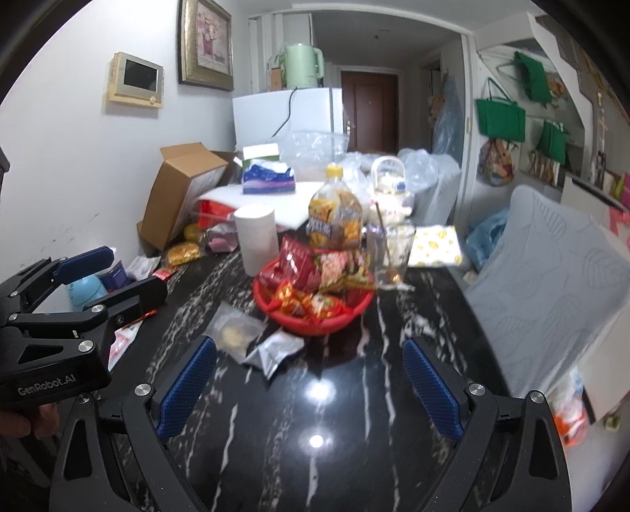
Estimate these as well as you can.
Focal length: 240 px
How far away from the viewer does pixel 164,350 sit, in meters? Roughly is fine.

Somewhere near 0.32 m.

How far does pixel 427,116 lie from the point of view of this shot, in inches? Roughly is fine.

Close to 94 in.

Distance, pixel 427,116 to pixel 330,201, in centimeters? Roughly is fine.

308 cm

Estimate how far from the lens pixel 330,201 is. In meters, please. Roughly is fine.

The camera is 0.39 m from pixel 330,201.

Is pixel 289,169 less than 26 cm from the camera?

no

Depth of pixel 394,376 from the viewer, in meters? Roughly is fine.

Looks like 0.28 m.

